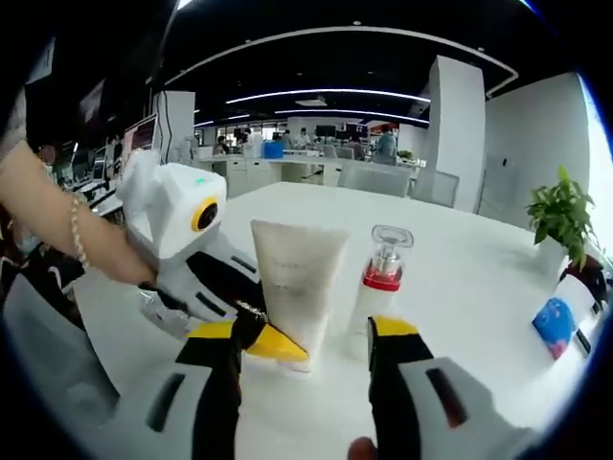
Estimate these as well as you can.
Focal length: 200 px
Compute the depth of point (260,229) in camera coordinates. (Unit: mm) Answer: 122 millimetres, roughly.
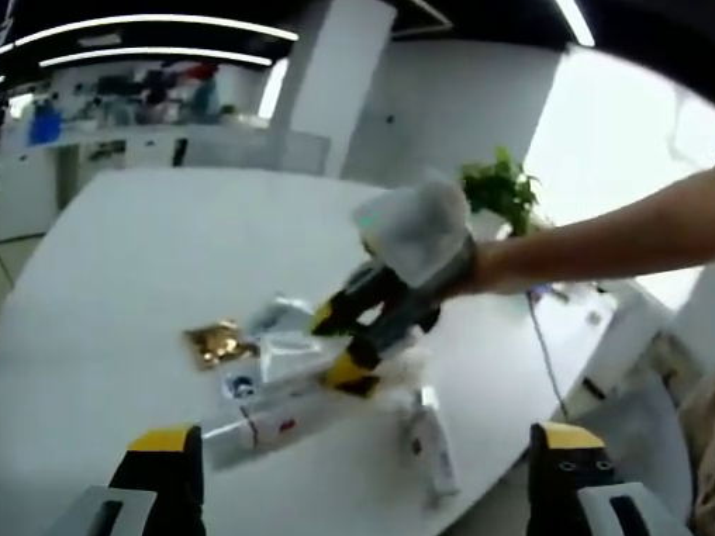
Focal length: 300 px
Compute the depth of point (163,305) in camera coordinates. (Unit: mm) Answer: 306 millimetres, roughly.
